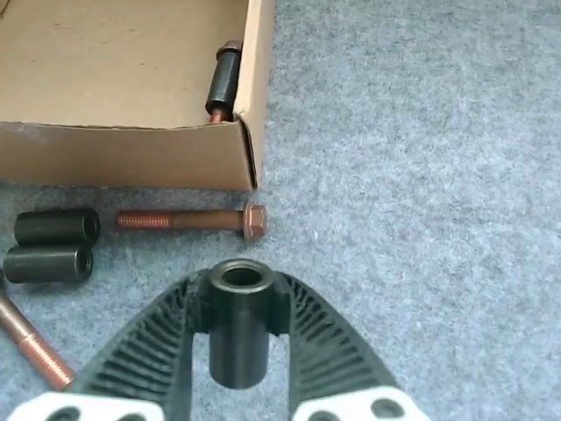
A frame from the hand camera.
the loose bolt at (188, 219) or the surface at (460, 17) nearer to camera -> It looks like the loose bolt at (188, 219) is nearer.
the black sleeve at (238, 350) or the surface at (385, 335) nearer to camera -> It looks like the black sleeve at (238, 350) is nearer.
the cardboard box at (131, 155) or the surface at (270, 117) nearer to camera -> It looks like the cardboard box at (131, 155) is nearer.
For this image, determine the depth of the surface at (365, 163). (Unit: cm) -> Looks like 21.5 centimetres.
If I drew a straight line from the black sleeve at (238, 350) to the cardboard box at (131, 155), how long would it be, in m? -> My estimate is 0.101 metres.
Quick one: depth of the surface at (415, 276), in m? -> Approximately 0.191 metres.
